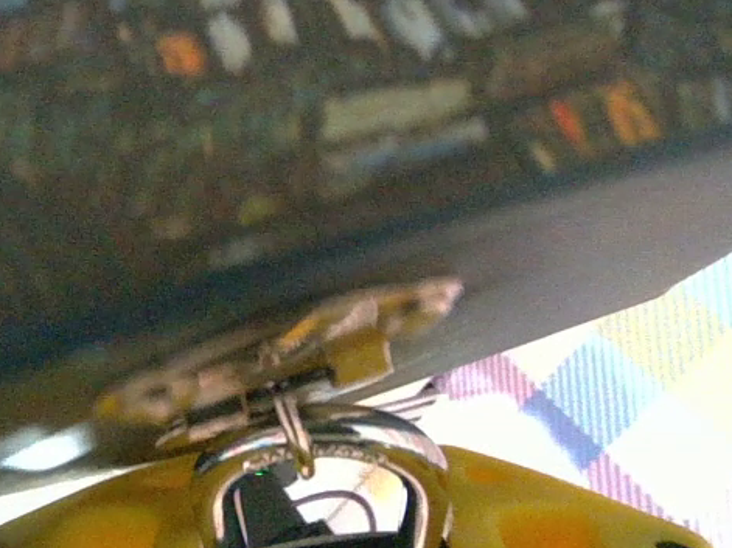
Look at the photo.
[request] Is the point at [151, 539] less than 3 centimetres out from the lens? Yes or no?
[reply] No.
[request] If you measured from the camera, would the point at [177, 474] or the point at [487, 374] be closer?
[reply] The point at [177, 474].
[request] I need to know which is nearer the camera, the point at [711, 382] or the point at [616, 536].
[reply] The point at [616, 536].
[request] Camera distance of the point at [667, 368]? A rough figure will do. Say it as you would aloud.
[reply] Sixty-two centimetres.
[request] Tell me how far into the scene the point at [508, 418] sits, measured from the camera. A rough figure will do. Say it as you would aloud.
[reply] Seventy-one centimetres.
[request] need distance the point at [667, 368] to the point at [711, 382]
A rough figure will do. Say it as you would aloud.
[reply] Four centimetres.
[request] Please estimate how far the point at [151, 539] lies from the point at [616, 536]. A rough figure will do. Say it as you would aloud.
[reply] Five centimetres.
